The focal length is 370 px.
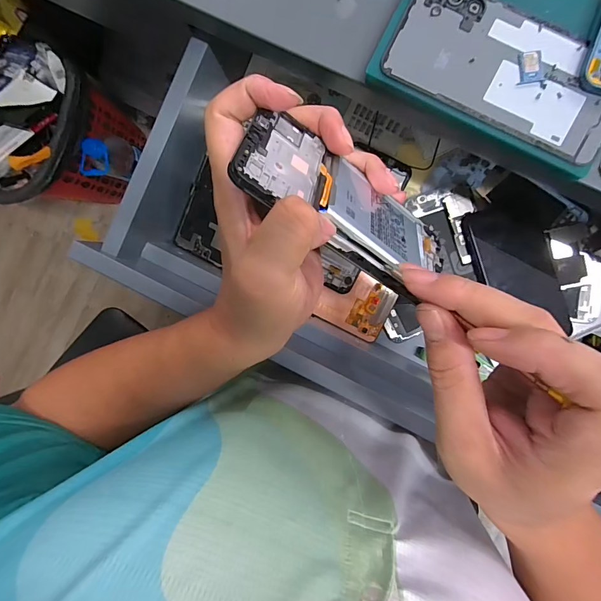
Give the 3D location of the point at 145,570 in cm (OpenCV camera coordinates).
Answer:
(-6.5, 11.3, 16.8)

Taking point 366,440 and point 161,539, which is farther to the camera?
point 366,440

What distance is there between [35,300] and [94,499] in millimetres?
1124

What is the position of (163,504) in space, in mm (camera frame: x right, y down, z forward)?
(-67, 99, 192)

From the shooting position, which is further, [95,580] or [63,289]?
[63,289]

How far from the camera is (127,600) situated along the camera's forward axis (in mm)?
158

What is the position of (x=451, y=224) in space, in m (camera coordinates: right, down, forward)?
(0.166, -0.084, 0.401)

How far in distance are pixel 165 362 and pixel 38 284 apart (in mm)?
1068

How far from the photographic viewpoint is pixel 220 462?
8.81 inches

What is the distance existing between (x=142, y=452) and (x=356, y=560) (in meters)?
0.134

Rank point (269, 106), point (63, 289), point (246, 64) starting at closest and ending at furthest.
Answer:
point (269, 106) < point (246, 64) < point (63, 289)

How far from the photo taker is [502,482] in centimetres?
17.3

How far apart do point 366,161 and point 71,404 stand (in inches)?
11.00

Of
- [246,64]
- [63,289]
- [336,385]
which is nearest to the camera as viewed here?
[336,385]

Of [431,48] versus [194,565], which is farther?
[431,48]

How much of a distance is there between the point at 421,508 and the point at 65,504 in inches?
8.25

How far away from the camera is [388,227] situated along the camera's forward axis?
0.223m

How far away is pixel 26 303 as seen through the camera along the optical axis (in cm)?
110.4

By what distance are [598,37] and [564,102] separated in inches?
1.62

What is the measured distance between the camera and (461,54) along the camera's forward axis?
239 millimetres

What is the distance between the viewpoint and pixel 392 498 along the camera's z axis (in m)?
0.249

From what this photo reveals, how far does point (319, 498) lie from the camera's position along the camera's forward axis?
230 mm

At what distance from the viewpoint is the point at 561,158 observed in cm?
24.2
